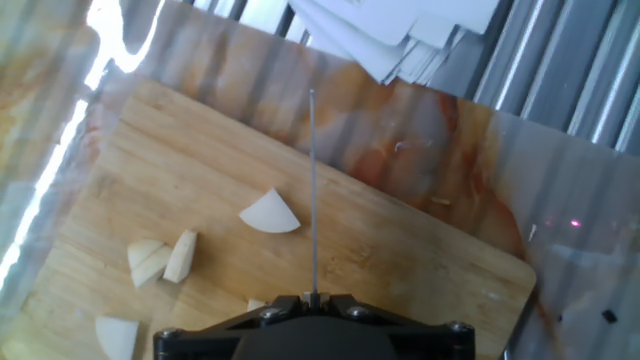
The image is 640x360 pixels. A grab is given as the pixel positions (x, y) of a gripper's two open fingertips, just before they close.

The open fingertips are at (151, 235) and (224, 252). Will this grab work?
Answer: Yes

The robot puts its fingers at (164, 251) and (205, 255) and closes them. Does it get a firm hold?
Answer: Yes

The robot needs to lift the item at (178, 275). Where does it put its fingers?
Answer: [[158, 258], [209, 263]]

